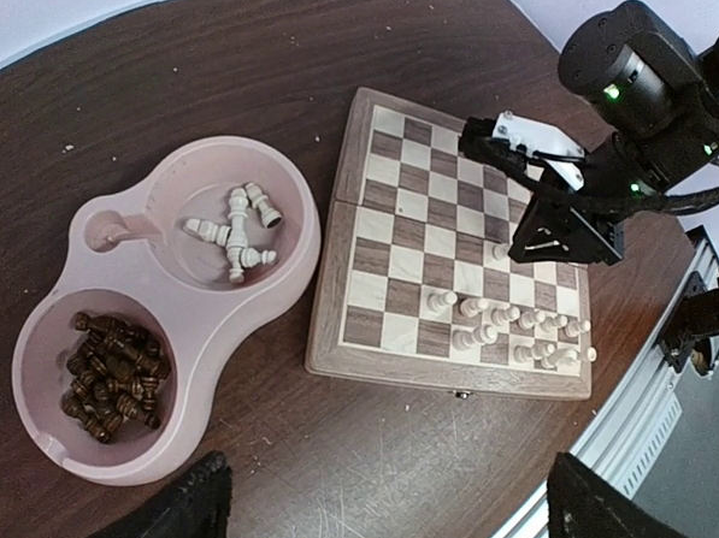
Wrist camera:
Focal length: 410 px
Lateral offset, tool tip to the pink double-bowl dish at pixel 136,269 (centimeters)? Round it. Left: 18 centimeters
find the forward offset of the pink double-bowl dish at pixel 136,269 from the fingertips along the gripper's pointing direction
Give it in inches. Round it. Approx. 6 inches
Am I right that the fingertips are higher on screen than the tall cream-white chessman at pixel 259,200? No
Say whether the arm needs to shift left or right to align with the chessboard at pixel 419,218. Right
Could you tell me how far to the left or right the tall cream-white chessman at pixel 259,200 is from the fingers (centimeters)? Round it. Left: 11 centimeters
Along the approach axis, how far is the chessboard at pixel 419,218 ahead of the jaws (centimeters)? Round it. Approx. 29 centimeters
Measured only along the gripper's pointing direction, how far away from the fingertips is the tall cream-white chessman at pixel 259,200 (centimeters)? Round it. Approx. 25 centimeters
